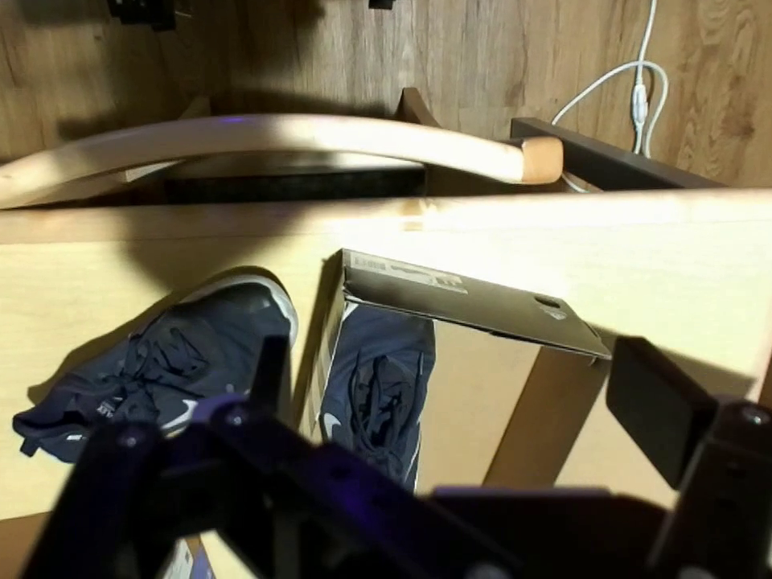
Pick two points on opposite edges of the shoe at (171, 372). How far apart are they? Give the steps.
Real size ≈ 28.1 cm
Endpoints: (47, 451), (289, 298)
Size in pixels = √((289 − 47)² + (451 − 298)²) = 286 px
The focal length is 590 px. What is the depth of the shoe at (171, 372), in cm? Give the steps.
Depth = focal length × real size / size in pixels = 590 × 28.1 / 286 = 58.0 cm
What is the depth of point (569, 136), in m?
0.979
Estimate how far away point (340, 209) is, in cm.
55.1
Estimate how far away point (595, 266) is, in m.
0.572
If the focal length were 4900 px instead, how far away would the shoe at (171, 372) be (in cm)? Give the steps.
Depth = focal length × real size / size in pixels = 4900 × 28.1 / 286 = 481.4 cm
